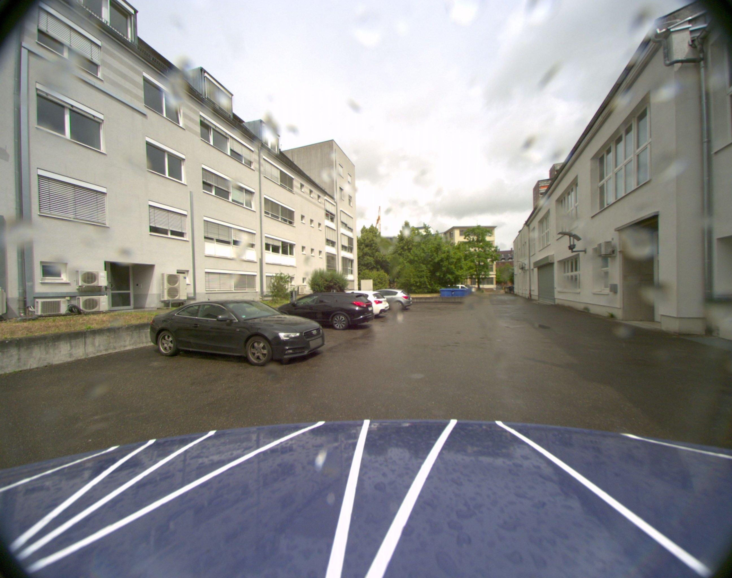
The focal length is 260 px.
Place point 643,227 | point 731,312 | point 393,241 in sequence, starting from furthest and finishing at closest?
point 393,241 > point 643,227 > point 731,312

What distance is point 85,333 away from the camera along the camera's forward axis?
6.38 metres

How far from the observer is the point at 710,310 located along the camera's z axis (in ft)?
21.5

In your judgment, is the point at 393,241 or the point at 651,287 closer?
the point at 651,287

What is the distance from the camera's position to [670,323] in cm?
728

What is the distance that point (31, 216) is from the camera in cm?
885

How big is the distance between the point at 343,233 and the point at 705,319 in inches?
1213

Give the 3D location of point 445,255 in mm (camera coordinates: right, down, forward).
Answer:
(8779, -4097, 28913)

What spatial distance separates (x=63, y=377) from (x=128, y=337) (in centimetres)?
167

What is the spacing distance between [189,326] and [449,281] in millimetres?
30237

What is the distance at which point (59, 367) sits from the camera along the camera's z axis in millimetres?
5690

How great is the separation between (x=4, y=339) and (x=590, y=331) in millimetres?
15847

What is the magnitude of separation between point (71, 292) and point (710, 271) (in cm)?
2018

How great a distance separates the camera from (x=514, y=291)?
46580 mm

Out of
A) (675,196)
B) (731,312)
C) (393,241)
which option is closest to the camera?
(731,312)

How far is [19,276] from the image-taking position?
28.0 feet

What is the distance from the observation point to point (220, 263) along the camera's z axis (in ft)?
52.6

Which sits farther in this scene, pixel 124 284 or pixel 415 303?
pixel 415 303

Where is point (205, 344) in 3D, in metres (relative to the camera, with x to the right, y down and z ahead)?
(-3.57, 1.16, 5.68)

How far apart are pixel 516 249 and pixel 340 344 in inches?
1662

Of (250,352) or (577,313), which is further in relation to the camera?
(577,313)

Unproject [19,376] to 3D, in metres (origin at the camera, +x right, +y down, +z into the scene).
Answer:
(-6.98, 1.69, 5.15)

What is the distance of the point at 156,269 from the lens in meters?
12.6
